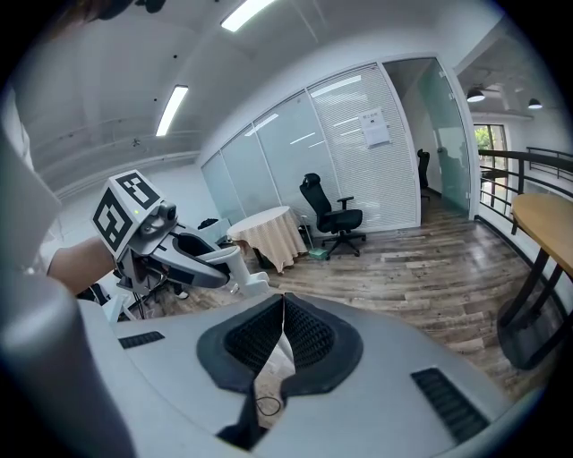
point column 308, row 216 further than 4 metres from cam Answer: No.
Who is nearer to the camera, point column 381, row 153 or point column 318, row 173? Answer: Point column 381, row 153.
Which is the more faraway one, point column 332, row 221 or point column 179, row 165? Answer: Point column 179, row 165.
depth from camera for point column 389, row 199
I need it in metres. Roughly is fine. Answer: About 1.6 metres.
